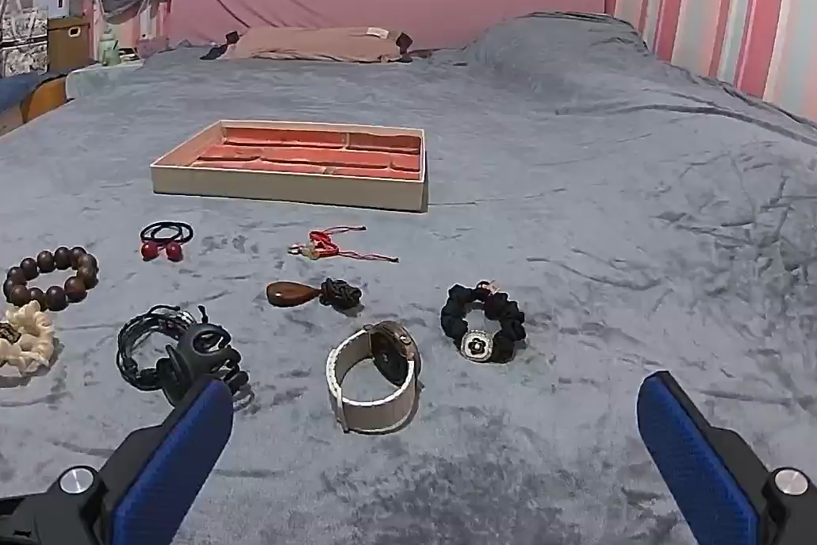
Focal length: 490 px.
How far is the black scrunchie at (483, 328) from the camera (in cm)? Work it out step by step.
Actual span ≈ 6.3 cm
Edges: (439, 320), (525, 323)
Span in the image = √((525 − 439)² + (323 − 320)²) = 86 px
Distance = focal length × actual span ÷ span in the image = 490 × 6.3 ÷ 86 = 35.9 cm
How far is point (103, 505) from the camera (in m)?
0.06
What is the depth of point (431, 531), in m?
0.20
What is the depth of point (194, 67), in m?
1.38
